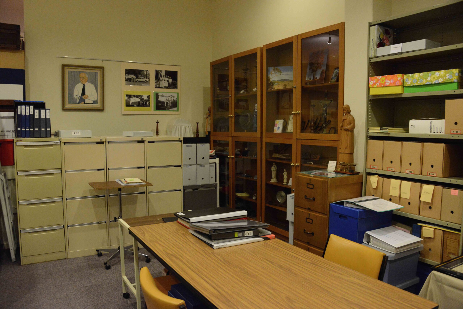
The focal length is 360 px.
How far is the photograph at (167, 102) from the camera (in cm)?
519.6
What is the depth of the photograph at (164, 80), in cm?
497.1
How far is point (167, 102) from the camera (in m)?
5.191
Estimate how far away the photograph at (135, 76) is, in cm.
497.3
